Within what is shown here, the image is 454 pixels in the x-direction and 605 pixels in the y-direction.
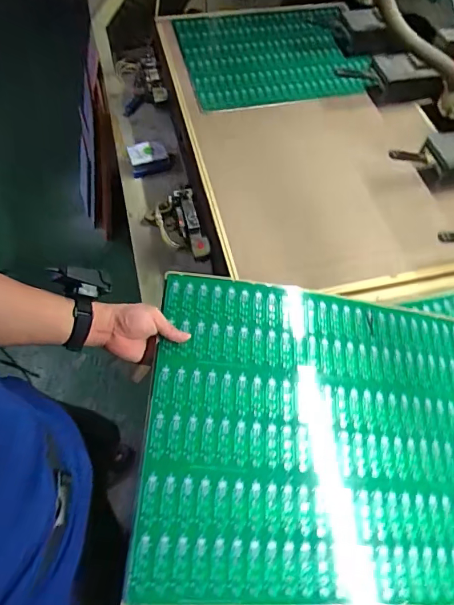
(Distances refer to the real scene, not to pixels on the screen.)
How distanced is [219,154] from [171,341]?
76.1 cm

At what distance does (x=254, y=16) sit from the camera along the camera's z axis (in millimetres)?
1354

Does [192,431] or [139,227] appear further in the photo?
[139,227]

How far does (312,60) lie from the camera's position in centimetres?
125.9

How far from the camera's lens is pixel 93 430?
36.08 inches

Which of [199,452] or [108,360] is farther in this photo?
[108,360]

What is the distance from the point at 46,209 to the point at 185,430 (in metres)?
1.870

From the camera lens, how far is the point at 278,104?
110.5cm

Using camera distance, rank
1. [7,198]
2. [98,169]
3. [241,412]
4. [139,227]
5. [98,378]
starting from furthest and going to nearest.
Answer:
[7,198]
[98,169]
[98,378]
[139,227]
[241,412]

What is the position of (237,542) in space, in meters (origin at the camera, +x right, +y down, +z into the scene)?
(0.013, 0.299, 0.508)

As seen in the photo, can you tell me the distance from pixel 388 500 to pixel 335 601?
148mm

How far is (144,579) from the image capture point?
469mm

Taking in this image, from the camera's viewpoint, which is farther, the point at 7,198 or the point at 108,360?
the point at 7,198

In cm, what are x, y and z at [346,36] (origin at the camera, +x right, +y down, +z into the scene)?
(35.2, -78.4, 122.3)

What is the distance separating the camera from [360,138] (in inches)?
39.89

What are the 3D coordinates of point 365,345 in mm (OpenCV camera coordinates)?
(232, 72, 687)

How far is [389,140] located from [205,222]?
467 millimetres

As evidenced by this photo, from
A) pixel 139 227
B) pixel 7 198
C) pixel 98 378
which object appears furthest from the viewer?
pixel 7 198

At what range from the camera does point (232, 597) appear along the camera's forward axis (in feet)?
1.576

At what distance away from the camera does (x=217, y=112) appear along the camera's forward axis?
3.687 ft

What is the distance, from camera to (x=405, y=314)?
2.437ft

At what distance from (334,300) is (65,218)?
175.7 cm

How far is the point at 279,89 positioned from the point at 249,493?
105.6 centimetres
